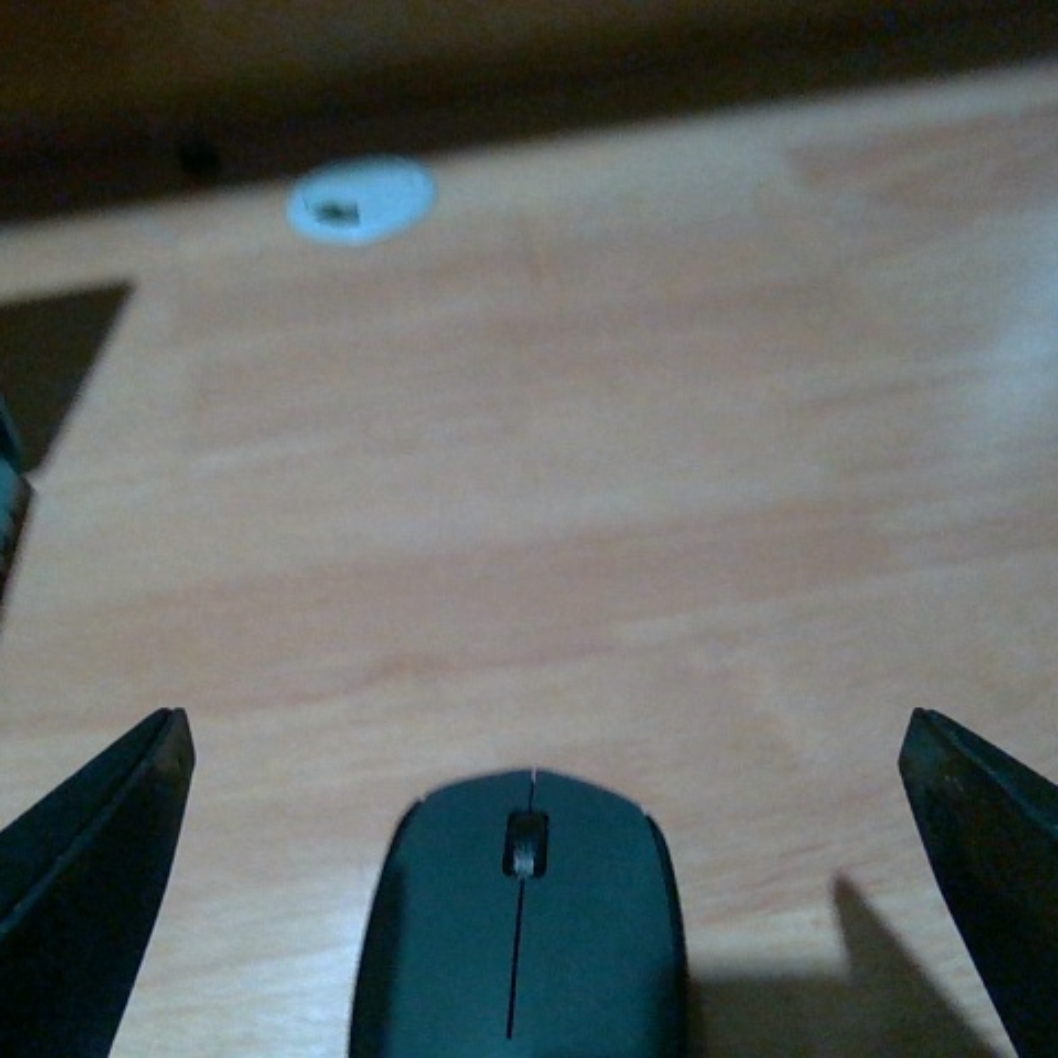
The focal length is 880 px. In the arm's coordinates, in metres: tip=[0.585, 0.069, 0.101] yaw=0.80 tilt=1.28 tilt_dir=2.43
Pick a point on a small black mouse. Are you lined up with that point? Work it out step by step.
Small black mouse: pixel (525, 931)
Where the gripper would land if lowered vertically: (569, 946)
Error right in the picture ≈ -0.008 m
Error up in the picture ≈ 0.002 m
Picture right, in the arm's axes = (cos(yaw), sin(yaw)) = (cos(0.80), sin(0.80)) = (0.697, 0.717)
Picture up, in the arm's axes = (-sin(yaw), cos(yaw)) = (-0.717, 0.697)
Move = error right × picture right + error up × picture up = -0.008 × (0.697, 0.717) + 0.002 × (-0.717, 0.697) = (-0.007, -0.004) m
New position = tip + move = (0.585, 0.069) + (-0.007, -0.004) = (0.578, 0.065) m
Distance to move = √((-0.007)² + (-0.004)²) = 0.008 m
Lined up (within 0.02 m)? 0.008 < 0.02, so yes
